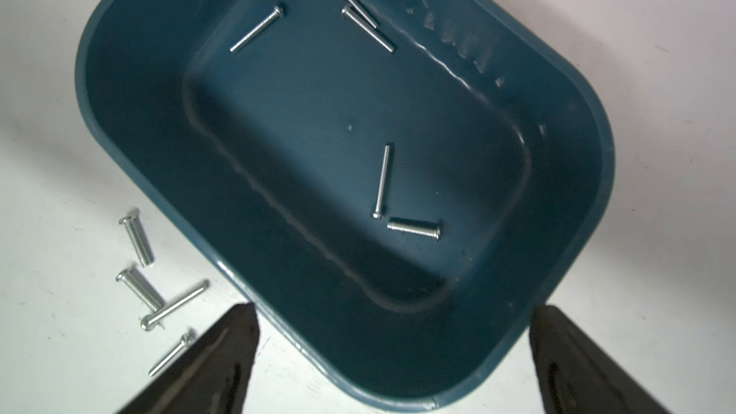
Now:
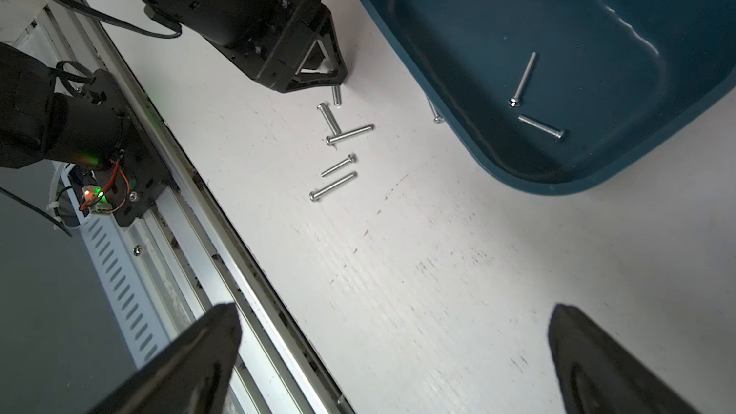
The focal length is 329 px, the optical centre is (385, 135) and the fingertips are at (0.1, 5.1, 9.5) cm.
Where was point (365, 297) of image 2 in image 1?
out of view
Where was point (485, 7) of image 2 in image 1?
[317, 88]
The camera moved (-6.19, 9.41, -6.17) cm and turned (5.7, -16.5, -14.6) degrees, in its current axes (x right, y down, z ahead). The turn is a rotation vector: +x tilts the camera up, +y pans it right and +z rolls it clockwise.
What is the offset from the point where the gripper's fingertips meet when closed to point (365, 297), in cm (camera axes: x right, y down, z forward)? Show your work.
In image 1: out of view, so can't triangulate
Estimated depth: about 25.8 cm
Right of the camera: about -1.5 cm
Down from the camera: about 11.8 cm
Offset = (right, down, depth) - fingertips = (-1.5, 11.8, 25.8) - (0.1, 5.1, 9.5) = (-1.6, 6.7, 16.3) cm
Would closing now pinch that exact spot? no
